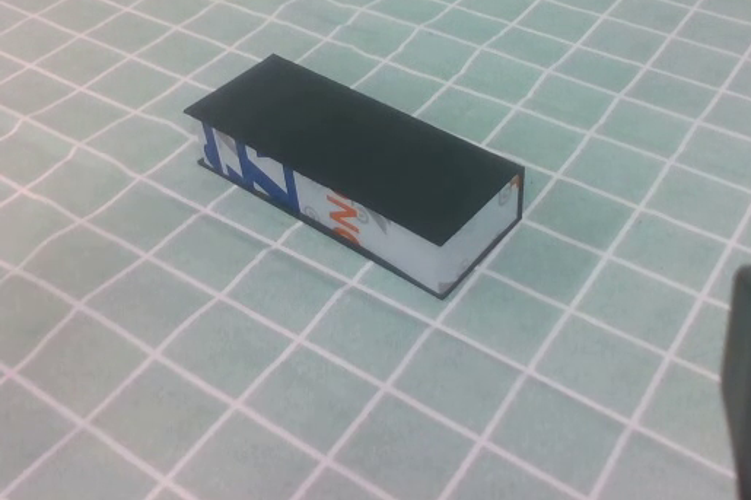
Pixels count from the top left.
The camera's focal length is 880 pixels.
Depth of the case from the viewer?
17.0 inches.
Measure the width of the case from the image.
3.0 inches.
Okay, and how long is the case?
6.9 inches.
